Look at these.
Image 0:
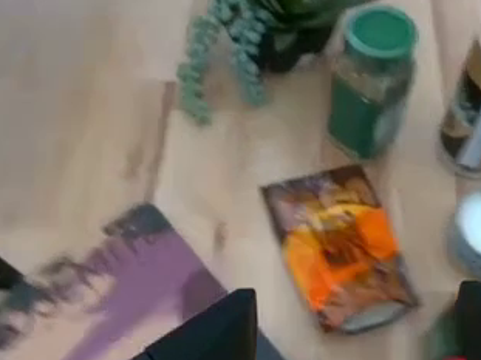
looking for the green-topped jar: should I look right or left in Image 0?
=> Right
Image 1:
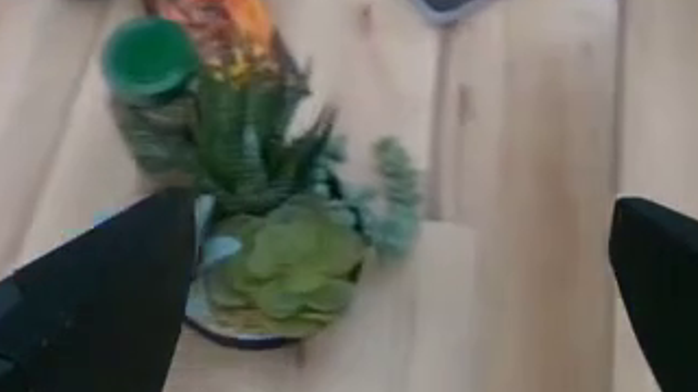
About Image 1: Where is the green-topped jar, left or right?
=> Left
